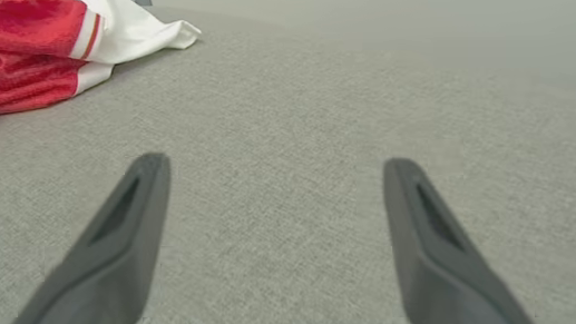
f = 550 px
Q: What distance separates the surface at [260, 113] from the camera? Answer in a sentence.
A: From the lens, the surface at [260, 113] is about 36.8 centimeters away.
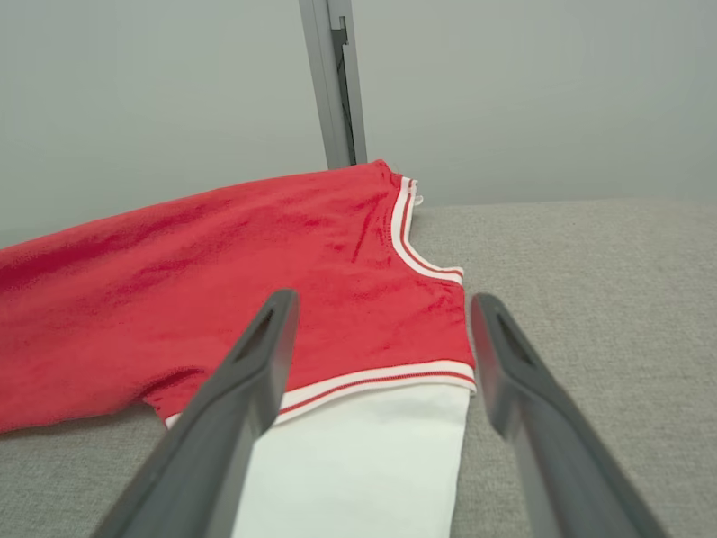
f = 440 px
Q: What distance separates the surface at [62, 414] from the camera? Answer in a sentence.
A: From the lens, the surface at [62, 414] is about 22.8 centimeters away.
